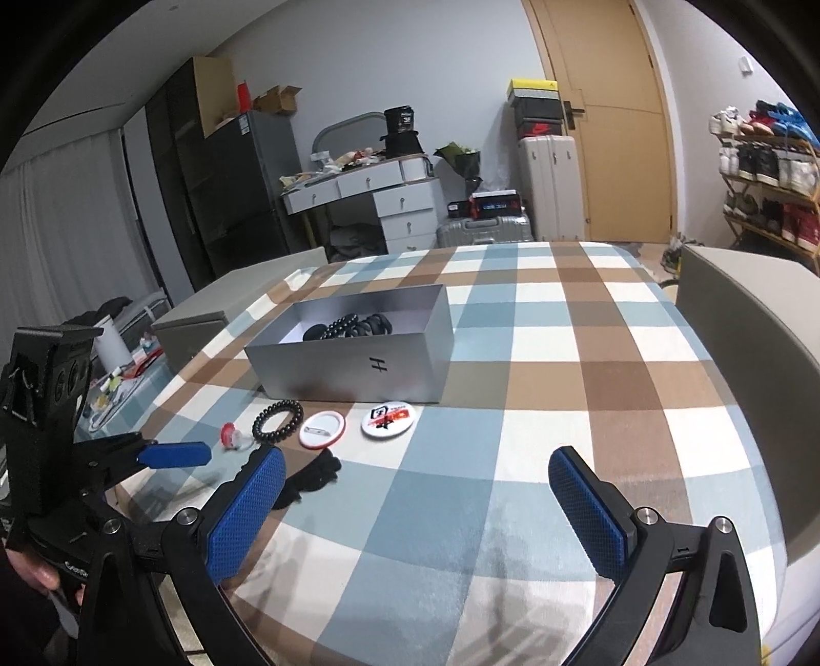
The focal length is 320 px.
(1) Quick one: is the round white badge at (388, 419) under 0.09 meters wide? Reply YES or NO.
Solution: YES.
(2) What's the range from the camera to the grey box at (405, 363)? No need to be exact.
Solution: I'd say 23 centimeters.
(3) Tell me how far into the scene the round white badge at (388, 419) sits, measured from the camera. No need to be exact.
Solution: Somewhere near 23 centimeters.
